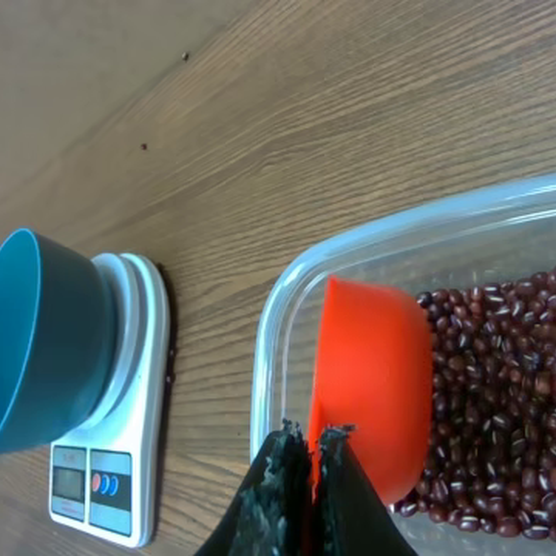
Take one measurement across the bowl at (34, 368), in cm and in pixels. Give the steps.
Actual span ≈ 13.8 cm
Edge pixels: (15, 450), (61, 246)
Span in the image = sqrt((61 - 15)^2 + (450 - 246)^2) = 209 px
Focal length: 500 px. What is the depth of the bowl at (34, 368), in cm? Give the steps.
Depth = focal length * actual span / span in the image = 500 * 13.8 / 209 = 33.0 cm
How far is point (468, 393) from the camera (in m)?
0.20
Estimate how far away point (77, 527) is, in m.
0.39
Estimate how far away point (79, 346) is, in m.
0.33
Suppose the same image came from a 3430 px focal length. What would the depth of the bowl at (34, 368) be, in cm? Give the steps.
Depth = focal length * actual span / span in the image = 3430 * 13.8 / 209 = 226.5 cm
